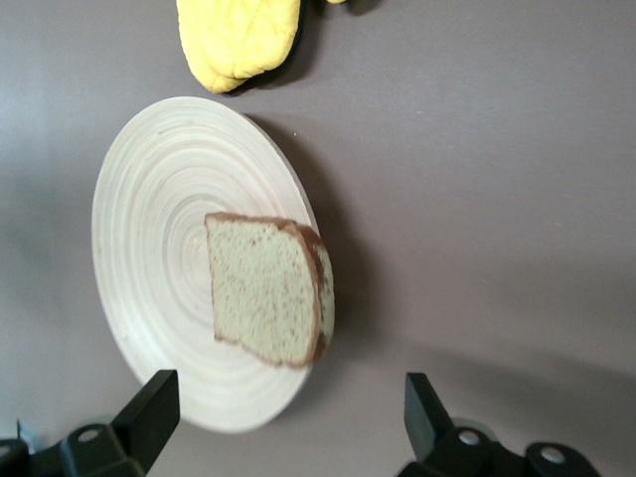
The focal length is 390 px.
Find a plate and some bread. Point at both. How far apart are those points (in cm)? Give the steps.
Plate: at (189, 159), depth ~ 34.8 cm
Bread: at (270, 265), depth ~ 28.0 cm
Gap in the image plane ~ 12.4 cm
Depth gap = 34.8 - 28.0 = 6.8 cm
Total distance = sqrt(gap in the image plane**2 + depth gap**2) = sqrt(12.4**2 + 6.8**2) = 14.1 cm
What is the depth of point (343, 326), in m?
0.31
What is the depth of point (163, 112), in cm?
33.5
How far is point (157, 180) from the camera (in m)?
0.38
